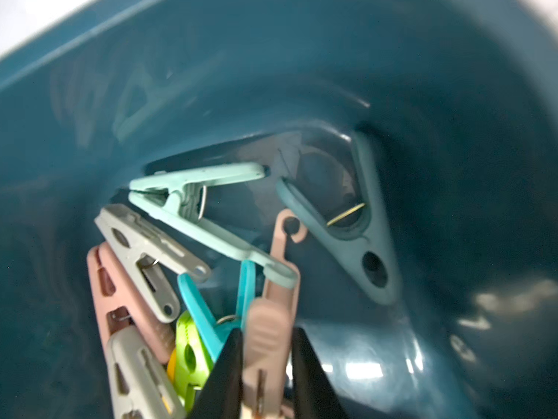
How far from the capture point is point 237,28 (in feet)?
0.168

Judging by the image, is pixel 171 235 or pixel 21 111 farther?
pixel 171 235

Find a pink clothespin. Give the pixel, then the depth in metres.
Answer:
(269, 324), 0.083 metres

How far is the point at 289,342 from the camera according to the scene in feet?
0.279

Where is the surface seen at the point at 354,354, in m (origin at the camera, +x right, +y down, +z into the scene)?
(0.030, 0.054, 0.103)

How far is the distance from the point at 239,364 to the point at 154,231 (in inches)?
2.43

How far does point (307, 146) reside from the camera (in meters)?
0.096

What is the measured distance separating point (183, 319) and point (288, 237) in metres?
0.058

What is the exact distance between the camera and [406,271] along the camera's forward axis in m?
0.095

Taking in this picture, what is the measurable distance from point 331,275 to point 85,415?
11.8cm

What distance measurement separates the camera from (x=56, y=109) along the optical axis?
2.28 inches

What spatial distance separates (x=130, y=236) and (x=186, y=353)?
0.053m

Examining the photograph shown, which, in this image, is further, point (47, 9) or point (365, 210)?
point (47, 9)

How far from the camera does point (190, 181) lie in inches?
3.76

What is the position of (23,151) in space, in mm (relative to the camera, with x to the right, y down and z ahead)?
(-72, -15, 65)

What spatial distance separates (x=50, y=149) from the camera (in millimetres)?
69

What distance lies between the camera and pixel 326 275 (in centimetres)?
10.2

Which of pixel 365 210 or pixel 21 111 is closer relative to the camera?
pixel 21 111
